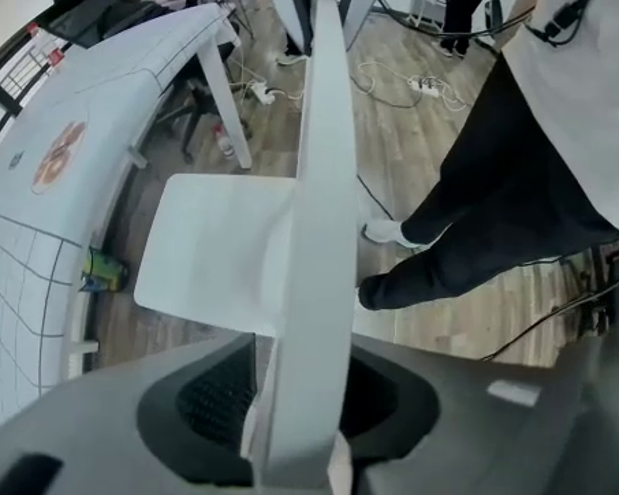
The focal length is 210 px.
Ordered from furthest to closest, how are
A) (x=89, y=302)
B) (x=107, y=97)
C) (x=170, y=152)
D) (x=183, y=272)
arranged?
(x=170, y=152) → (x=89, y=302) → (x=183, y=272) → (x=107, y=97)

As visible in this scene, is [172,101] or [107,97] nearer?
[107,97]

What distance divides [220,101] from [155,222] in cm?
50.2

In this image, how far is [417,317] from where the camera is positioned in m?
0.870

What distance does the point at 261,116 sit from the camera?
1.110m

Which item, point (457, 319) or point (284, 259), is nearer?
point (284, 259)

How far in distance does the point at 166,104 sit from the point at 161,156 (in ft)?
1.650

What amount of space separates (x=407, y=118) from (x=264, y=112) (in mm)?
928

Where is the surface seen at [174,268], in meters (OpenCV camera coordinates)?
(-0.340, 0.058, 0.455)

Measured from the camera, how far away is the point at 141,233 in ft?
2.923

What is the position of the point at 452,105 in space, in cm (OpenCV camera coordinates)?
(113.5, -104.3, 124.8)

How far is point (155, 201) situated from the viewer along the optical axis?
0.939 metres

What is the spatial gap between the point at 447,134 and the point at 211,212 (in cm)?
150.4

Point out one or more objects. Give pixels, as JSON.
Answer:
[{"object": "backrest", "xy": [313, 230]}]

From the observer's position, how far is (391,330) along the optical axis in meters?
0.852

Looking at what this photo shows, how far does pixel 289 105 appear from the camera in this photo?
3.748ft

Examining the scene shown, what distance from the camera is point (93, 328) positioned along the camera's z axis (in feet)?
2.406

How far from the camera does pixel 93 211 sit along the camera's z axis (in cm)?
18.2
